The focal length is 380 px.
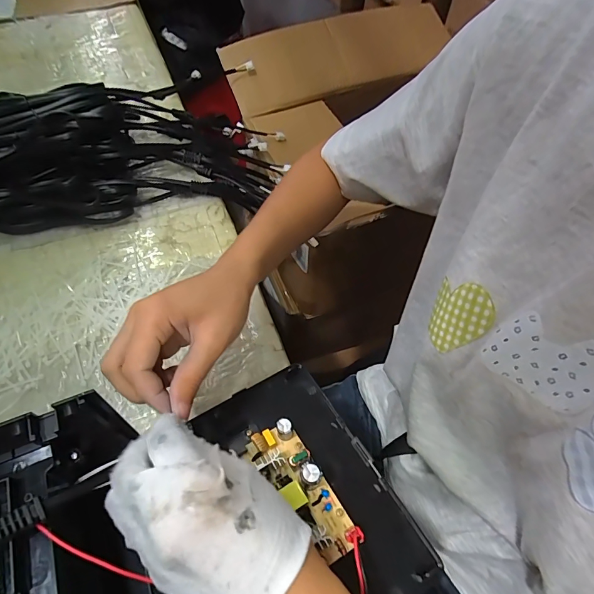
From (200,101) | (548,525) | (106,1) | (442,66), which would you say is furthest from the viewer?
(200,101)

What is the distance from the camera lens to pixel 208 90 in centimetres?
124.1

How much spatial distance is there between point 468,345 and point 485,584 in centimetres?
27.3

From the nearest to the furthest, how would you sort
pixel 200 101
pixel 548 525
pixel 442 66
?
pixel 548 525
pixel 442 66
pixel 200 101

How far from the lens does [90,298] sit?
385 millimetres

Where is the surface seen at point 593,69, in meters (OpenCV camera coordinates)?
(0.143, -0.109, 0.208)

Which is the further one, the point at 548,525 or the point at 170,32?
the point at 170,32

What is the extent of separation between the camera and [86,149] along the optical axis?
0.44m

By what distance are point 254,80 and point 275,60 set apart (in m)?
0.06

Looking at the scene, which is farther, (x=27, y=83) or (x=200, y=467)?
(x=27, y=83)

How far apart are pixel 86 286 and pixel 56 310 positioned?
0.04 m

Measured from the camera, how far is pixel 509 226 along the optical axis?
247 millimetres

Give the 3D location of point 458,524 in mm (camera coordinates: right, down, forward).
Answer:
(151, 216, 356)

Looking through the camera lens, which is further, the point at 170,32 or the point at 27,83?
the point at 170,32

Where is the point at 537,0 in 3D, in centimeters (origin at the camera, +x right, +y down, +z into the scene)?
(12.8, -15.8, 23.0)

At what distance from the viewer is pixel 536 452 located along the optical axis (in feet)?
0.82

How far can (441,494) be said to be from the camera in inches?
14.51

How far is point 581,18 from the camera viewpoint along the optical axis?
0.701 ft

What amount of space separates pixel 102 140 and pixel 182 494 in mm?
433

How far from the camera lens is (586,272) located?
7.98 inches

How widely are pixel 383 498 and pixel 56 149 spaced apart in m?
0.49

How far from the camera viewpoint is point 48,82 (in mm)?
685

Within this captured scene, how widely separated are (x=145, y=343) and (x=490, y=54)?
0.28 metres
